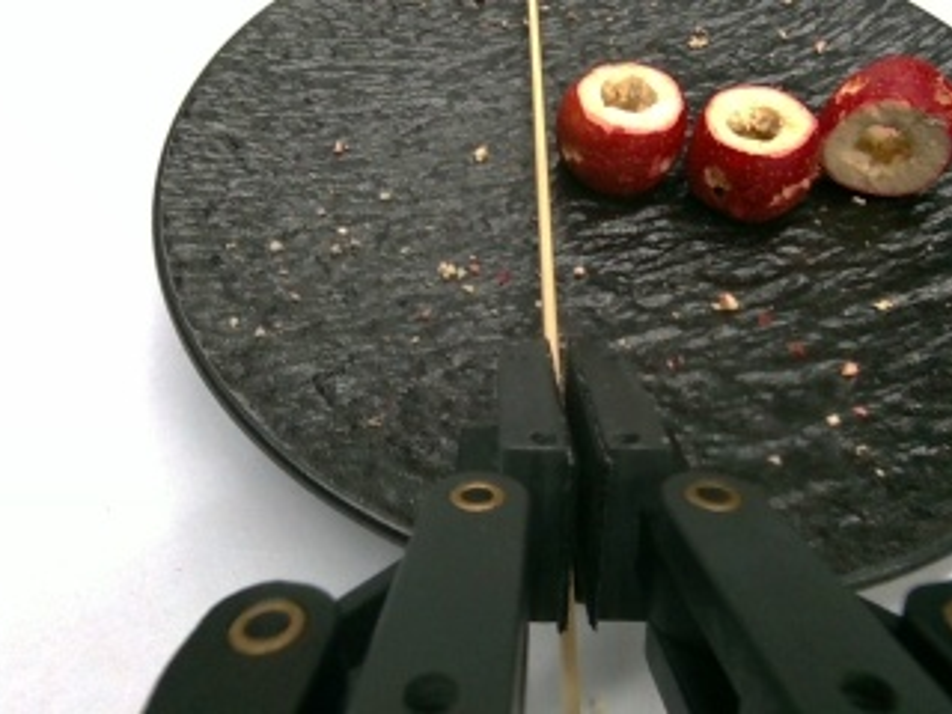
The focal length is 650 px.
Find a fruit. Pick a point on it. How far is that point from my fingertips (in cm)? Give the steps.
Where the fingertips would meet: pixel (546, 400), depth ≈ 11.4 cm
Fruit: pixel (623, 111), depth ≈ 14.6 cm
Forward = object depth - fingertip depth = 14.6 - 11.4 = 3.2 cm
Right of the fingertips ≈ 2.0 cm
Down from the fingertips ≈ -6.3 cm
Distance = √(forward² + right² + down²) = √(3.2² + 2.0² + (-6.3)²) = 7.3 cm
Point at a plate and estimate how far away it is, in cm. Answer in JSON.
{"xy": [343, 203], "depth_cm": 14.9}
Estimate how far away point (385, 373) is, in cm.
12.4
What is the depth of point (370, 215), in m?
0.148
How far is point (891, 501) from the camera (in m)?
0.108
